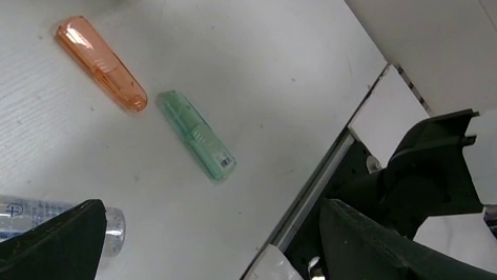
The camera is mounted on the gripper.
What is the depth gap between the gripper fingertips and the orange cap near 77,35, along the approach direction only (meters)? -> 0.184
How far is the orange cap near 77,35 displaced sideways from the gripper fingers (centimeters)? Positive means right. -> -10.4
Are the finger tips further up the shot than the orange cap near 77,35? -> no
